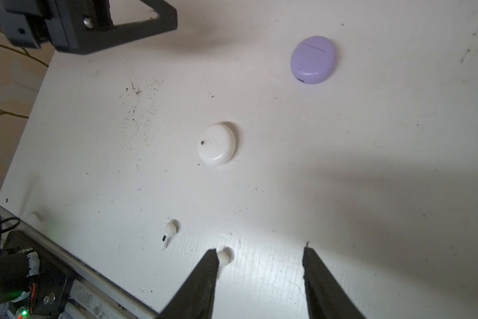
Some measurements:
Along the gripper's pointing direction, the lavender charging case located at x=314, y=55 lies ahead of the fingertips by 17.3 centimetres.
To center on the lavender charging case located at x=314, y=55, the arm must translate right.
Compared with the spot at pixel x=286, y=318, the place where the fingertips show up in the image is higher.
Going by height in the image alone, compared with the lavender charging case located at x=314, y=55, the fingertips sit lower.
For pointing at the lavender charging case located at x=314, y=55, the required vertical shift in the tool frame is up.
